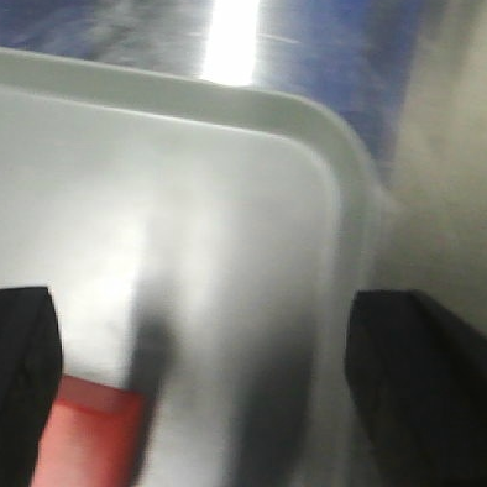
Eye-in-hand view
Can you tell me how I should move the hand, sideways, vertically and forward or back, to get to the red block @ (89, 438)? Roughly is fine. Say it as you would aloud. Twenty-six millimetres left, fifty-three millimetres down, twenty-five millimetres forward
